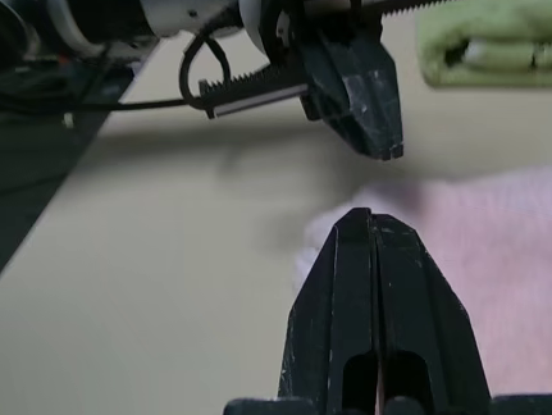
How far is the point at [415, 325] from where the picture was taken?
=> Around 82 millimeters.
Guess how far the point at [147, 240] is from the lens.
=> Estimated at 268 millimeters.
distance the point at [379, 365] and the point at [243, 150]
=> Estimated: 261 millimeters.
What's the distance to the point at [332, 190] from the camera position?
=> Close to 288 millimeters.
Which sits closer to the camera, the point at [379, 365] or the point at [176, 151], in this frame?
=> The point at [379, 365], it seems.
